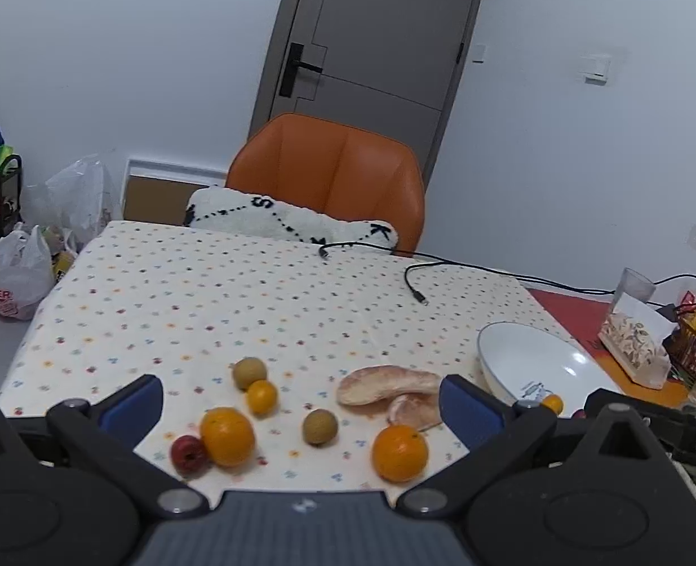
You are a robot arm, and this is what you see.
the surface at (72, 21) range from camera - 118.7 cm
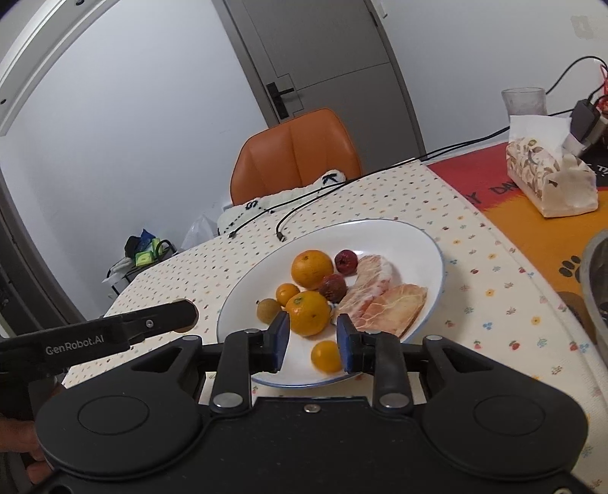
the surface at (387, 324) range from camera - 18.9 cm
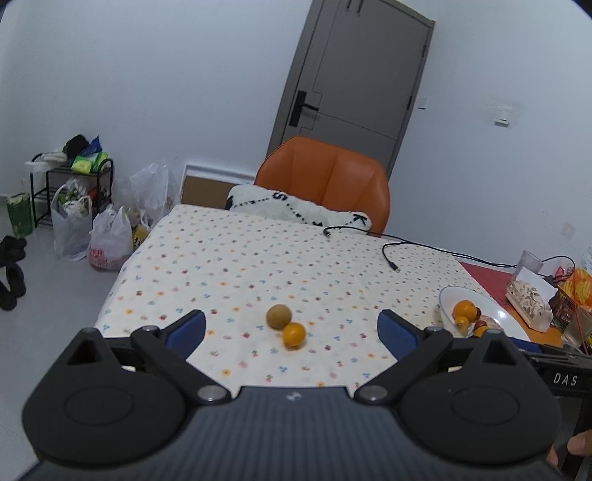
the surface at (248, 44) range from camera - 131.9 cm
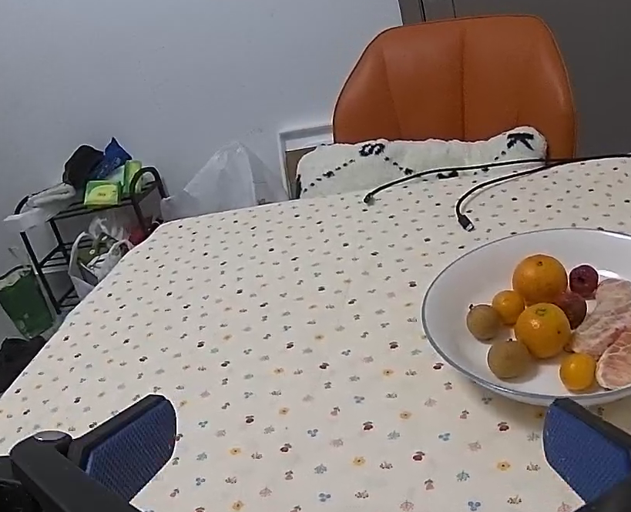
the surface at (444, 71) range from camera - 105.3 cm
